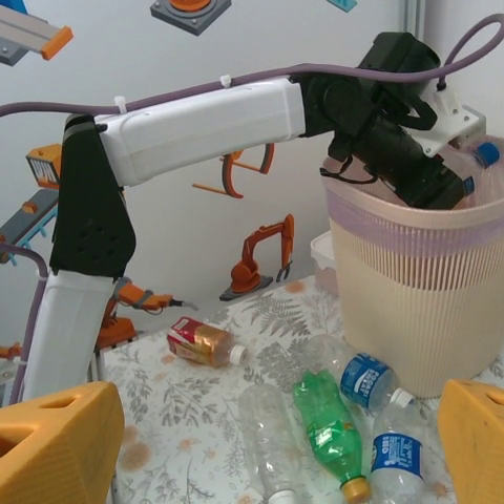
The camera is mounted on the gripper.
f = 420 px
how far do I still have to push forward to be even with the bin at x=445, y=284 Approximately 31.3 centimeters
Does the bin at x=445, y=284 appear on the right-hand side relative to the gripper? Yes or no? Yes
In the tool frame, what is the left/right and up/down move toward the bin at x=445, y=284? 17.9 centimeters right, then 15.6 centimeters down
